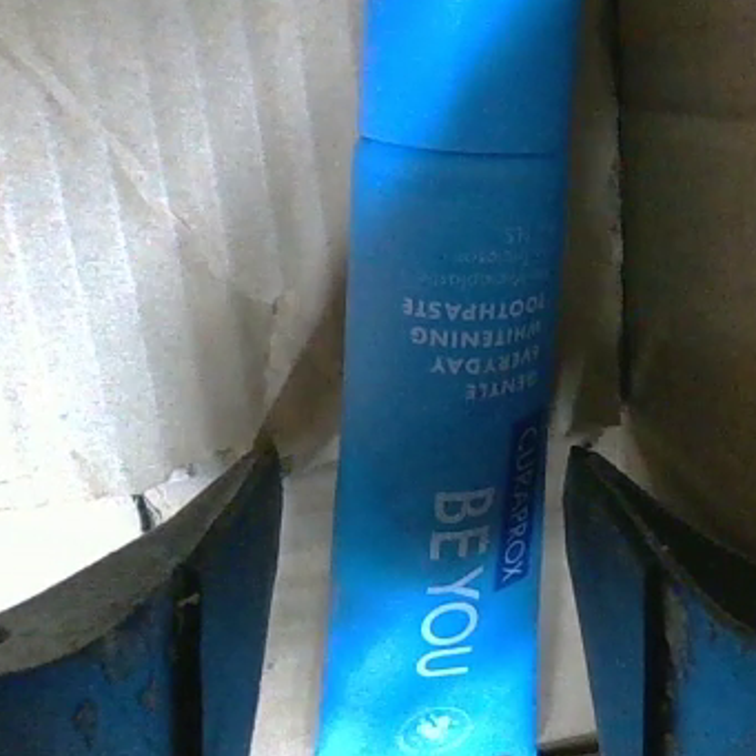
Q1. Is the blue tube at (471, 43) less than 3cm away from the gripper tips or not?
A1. no

